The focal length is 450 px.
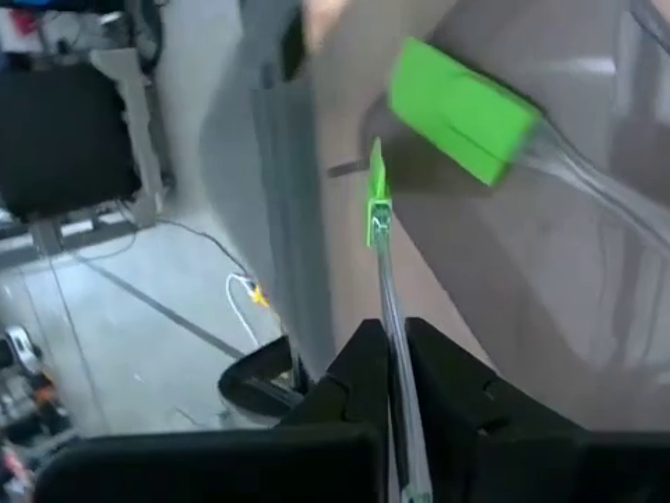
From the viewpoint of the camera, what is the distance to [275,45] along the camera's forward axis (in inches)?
8.50

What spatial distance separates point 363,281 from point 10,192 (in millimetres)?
1586

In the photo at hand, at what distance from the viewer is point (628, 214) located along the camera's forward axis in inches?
5.64

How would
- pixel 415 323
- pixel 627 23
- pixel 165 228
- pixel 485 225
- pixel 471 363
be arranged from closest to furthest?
pixel 471 363
pixel 415 323
pixel 627 23
pixel 485 225
pixel 165 228

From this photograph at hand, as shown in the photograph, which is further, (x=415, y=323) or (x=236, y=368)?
(x=236, y=368)

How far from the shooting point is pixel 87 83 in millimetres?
1568

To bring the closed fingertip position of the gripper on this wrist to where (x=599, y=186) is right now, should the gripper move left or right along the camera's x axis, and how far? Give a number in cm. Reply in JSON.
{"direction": "right", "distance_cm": 7.4}

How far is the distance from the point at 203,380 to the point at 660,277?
7.954 ft

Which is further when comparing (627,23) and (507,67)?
(507,67)

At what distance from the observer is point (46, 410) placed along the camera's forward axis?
3.946 meters

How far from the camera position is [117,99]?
1.693m

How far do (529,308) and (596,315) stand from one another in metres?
0.025

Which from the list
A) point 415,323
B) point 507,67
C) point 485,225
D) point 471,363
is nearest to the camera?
point 471,363

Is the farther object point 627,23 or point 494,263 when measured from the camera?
point 494,263

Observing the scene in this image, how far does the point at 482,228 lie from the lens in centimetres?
18.3

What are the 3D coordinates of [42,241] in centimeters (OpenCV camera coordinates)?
(-105.5, -3.7, 165.9)

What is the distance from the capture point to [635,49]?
0.131 m

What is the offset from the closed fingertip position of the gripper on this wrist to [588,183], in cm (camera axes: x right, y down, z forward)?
(7.2, -4.3, 4.1)

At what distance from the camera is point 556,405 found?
18.3 centimetres

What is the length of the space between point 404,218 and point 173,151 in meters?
1.851

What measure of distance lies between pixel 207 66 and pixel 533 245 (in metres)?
1.609

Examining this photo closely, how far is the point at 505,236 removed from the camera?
17.6 centimetres

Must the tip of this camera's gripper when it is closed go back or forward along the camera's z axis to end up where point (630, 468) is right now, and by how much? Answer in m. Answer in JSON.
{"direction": "back", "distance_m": 0.075}

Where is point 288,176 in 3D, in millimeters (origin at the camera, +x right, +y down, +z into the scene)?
(-24, -39, 240)

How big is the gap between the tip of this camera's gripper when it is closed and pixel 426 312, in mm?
113

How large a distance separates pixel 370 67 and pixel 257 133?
7.0 centimetres

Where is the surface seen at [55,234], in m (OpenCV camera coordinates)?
(-1.029, -0.064, 1.691)
